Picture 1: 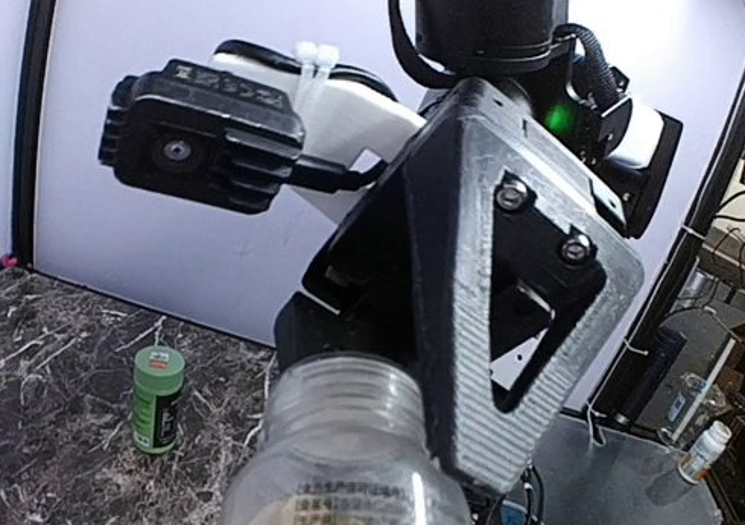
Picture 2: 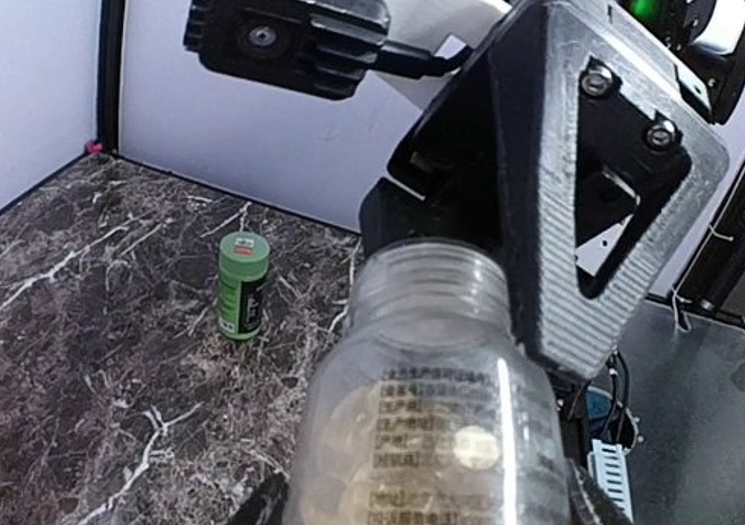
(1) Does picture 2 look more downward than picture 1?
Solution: yes
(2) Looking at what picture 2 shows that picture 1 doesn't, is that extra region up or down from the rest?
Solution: down
